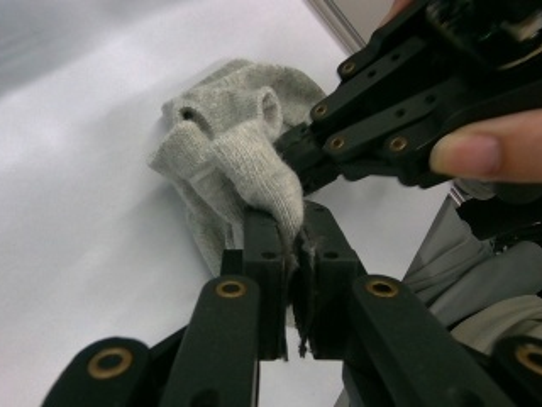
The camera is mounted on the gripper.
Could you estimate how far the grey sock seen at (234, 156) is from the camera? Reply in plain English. Maybe 9.6 cm.
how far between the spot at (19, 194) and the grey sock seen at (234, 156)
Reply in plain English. ~9.5 cm
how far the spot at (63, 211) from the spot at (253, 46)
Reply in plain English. My estimate is 13.8 cm.
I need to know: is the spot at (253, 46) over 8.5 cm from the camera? Yep
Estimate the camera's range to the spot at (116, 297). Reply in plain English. 14.4 cm, roughly.
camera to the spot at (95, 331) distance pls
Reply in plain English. The spot at (95, 331) sits about 13.8 cm away.
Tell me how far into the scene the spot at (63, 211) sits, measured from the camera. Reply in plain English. 14.2 cm from the camera.
